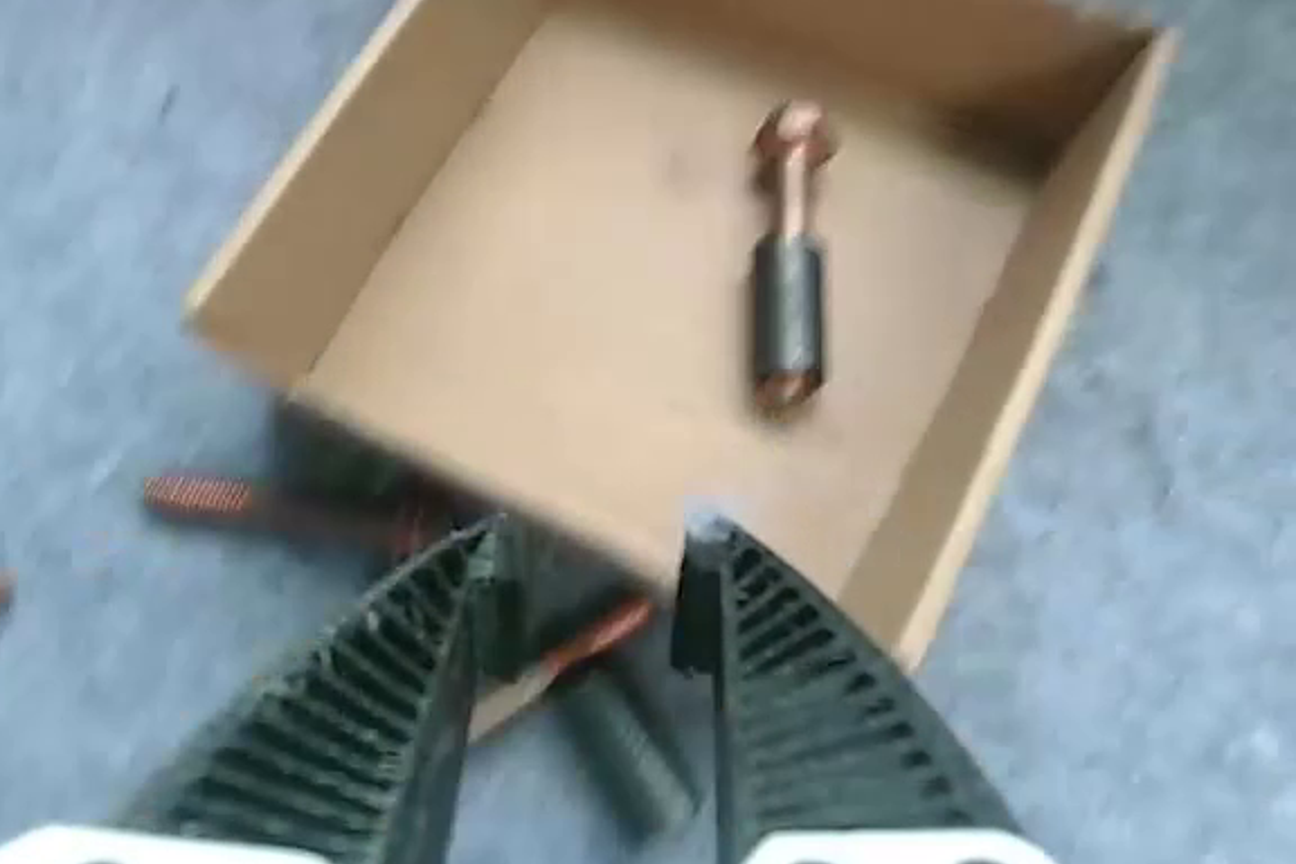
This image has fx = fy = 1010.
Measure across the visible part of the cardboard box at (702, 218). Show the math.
Actual span ~ 15.3 cm
Opposite edges: (349, 70), (1046, 363)
Span in the image = sqrt((1046 - 349)**2 + (363 - 70)**2) = 756 px
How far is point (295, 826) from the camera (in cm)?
7.8
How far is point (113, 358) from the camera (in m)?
0.26
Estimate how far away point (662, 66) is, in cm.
27.6
